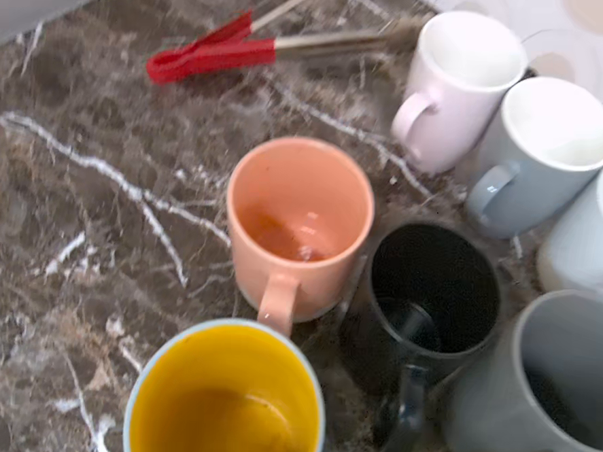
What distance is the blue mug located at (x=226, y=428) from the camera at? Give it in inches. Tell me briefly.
Roughly 11.1 in from the viewpoint.
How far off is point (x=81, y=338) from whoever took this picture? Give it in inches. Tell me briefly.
I'd say 12.4 in.
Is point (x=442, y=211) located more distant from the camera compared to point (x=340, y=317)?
Yes.
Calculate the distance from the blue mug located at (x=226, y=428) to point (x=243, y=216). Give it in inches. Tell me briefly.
Looks like 5.1 in.
